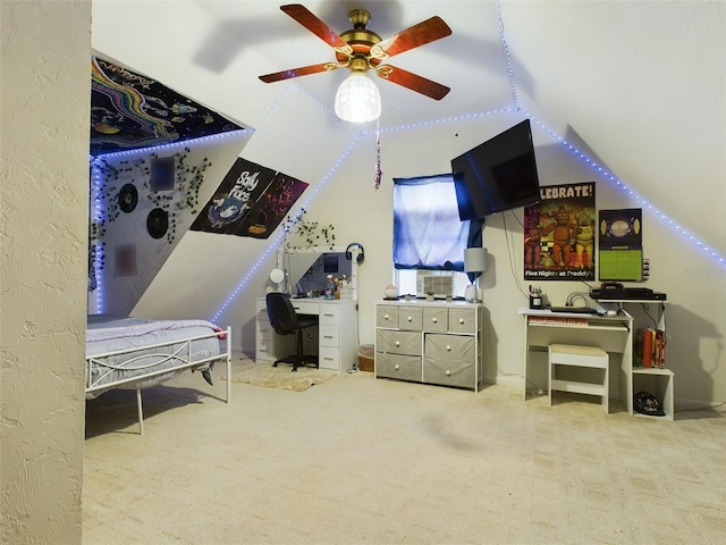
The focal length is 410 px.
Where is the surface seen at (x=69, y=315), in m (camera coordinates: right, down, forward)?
(-0.55, 0.08, 0.77)

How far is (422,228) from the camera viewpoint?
15.0 ft

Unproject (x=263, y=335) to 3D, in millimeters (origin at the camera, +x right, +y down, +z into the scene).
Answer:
(-1229, 779, 5070)

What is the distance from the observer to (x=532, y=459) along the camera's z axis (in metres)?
2.51

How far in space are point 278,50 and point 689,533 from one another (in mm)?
3653

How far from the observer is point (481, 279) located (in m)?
4.29

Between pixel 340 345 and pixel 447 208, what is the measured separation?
1915mm

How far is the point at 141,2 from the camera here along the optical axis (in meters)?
2.26

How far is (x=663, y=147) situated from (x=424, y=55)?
171 centimetres

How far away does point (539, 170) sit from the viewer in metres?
4.02

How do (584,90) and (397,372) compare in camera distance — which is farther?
(397,372)

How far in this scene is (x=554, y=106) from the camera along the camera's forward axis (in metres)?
3.28

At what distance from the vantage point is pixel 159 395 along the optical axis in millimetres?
3729

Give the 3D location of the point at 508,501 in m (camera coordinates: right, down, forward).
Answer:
(0.73, 1.14, 2.05)

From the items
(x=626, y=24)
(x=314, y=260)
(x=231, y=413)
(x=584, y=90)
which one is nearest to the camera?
(x=626, y=24)

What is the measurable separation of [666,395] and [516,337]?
1.27m

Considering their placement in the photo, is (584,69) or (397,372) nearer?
(584,69)

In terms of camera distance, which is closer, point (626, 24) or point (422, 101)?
point (626, 24)

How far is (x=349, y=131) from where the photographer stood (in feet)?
15.5

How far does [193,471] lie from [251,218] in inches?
116

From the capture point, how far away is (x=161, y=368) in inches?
115

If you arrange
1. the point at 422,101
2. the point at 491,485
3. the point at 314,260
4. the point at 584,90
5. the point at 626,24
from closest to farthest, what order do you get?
the point at 626,24 < the point at 491,485 < the point at 584,90 < the point at 422,101 < the point at 314,260

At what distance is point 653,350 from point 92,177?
5.93m
